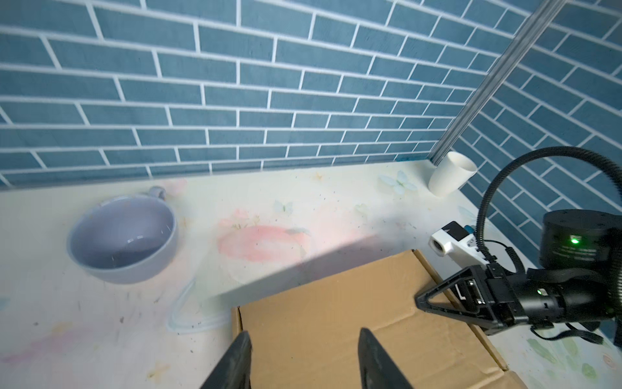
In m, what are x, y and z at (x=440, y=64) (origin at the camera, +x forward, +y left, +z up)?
(0.542, -0.341, 0.334)

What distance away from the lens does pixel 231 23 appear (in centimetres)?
33.8

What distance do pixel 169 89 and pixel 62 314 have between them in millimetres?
338

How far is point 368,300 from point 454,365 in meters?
0.105

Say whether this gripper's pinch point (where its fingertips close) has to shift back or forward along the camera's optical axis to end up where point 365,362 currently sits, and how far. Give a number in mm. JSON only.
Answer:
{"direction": "back", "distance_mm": 17}

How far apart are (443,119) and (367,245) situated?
0.515 meters

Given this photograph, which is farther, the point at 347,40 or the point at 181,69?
the point at 347,40

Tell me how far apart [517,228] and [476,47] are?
47.6 cm

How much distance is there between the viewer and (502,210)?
655mm

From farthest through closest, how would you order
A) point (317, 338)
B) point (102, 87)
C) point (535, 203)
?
point (535, 203)
point (102, 87)
point (317, 338)

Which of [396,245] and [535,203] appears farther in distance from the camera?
[535,203]

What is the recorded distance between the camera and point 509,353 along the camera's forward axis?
399mm

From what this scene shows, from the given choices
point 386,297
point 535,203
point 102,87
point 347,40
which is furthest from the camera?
point 535,203

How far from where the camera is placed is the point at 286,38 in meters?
0.380

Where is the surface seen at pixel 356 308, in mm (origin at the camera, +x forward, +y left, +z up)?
(275, -66, -118)

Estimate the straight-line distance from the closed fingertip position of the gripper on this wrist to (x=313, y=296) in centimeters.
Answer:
19.3

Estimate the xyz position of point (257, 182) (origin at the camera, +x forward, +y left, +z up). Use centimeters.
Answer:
(50.9, 10.8, 5.6)

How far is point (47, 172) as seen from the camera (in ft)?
1.258

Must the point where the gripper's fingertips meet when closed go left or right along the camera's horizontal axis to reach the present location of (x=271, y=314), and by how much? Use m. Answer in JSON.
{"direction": "left", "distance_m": 0.038}

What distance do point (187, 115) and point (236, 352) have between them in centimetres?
44.0

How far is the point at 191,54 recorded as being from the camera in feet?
1.135

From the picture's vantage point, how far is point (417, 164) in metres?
0.751

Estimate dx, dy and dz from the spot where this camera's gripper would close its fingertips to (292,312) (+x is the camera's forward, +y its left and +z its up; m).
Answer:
(0.171, 0.014, -0.069)

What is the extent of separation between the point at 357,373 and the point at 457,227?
253 millimetres

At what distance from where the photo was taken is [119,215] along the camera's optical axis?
0.345 metres

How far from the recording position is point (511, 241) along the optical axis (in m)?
0.643
